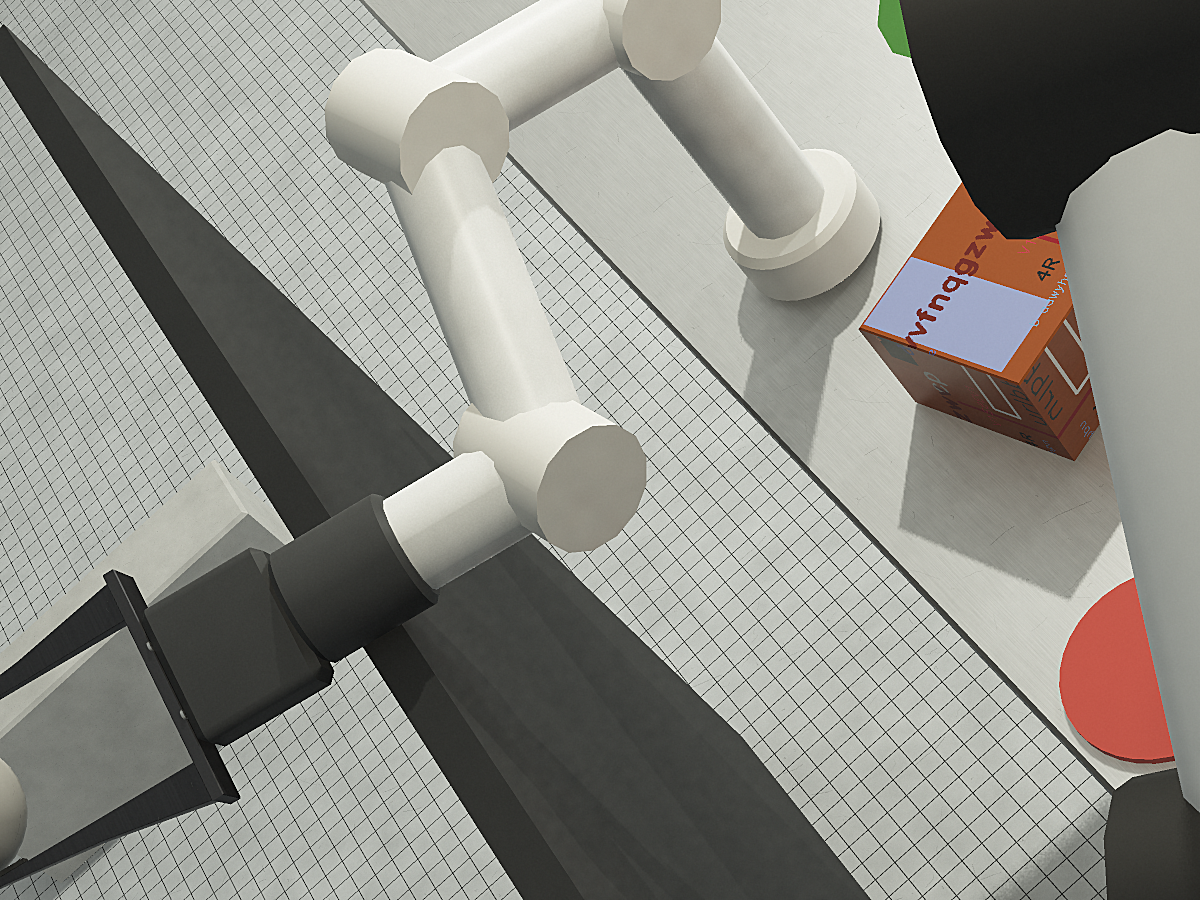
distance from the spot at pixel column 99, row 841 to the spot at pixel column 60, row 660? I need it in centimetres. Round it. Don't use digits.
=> Eight centimetres.
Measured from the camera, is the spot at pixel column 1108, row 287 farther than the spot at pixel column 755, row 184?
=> Nope.
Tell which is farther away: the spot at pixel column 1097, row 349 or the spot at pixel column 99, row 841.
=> The spot at pixel column 99, row 841.
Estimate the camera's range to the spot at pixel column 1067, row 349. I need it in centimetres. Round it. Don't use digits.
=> One hundred eleven centimetres.
